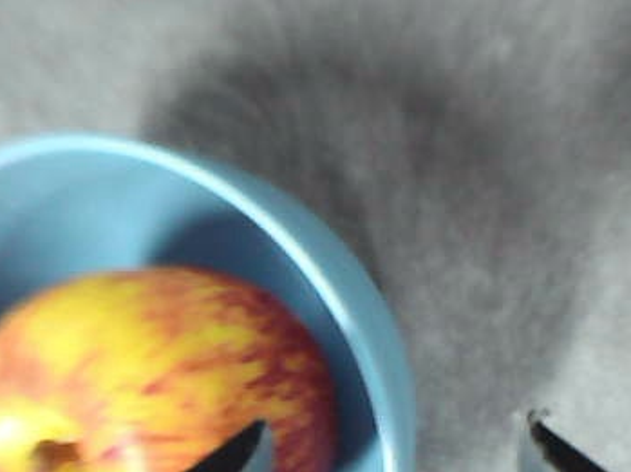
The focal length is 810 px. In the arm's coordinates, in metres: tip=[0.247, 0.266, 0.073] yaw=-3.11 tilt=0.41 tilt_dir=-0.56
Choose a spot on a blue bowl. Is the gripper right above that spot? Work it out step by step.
Blue bowl: at (371, 328)
Going straight down, the gripper lands at: (412, 428)
Error right in the image ≈ -0.013 m
Error up in the image ≈ 0.014 m
Image right, in the arm's axes = (cos(yaw), sin(yaw)) = (cos(-3.11), sin(-3.11)) = (-1.000, -0.032)
Image up, in the arm's axes = (-sin(yaw), cos(yaw)) = (0.032, -1.000)
Move = error right · image right + error up · image up = -0.013 · (-1.000, -0.032) + 0.014 · (0.032, -1.000) = (0.013, -0.014) m
Target = tip + move = (0.247, 0.266) + (0.013, -0.014) = (0.260, 0.252) m
Distance to move = √(0.013² + (-0.014)²) = 0.019 m
Lined up (within 0.02 m)? 0.019 < 0.02, so yes
